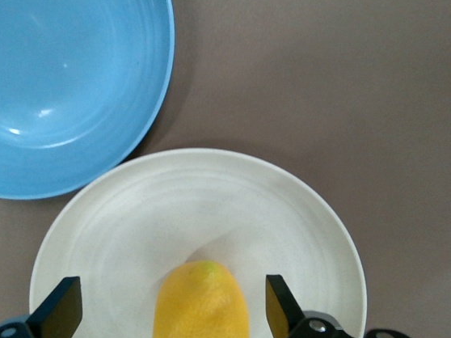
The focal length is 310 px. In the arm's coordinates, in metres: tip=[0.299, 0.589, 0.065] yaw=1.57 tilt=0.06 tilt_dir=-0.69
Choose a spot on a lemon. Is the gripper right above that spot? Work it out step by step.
Lemon: at (200, 312)
Going straight down, the gripper lands at: (181, 238)
Error right in the picture ~ 0.014 m
Error up in the picture ~ -0.025 m
Picture right, in the arm's axes = (cos(yaw), sin(yaw)) = (cos(1.57), sin(1.57)) = (0.001, 1.000)
Picture up, in the arm's axes = (-sin(yaw), cos(yaw)) = (-1.000, 0.001)
Move = error right * picture right + error up * picture up = 0.014 * (0.001, 1.000) + (-0.025) * (-1.000, 0.001) = (0.025, 0.014) m
Goal = tip + move = (0.299, 0.589) + (0.025, 0.014) = (0.324, 0.603) m
Length of the move = sqrt(0.025**2 + 0.014**2) = 0.029 m
Lined up (within 0.02 m)? 0.029 >= 0.02, so no
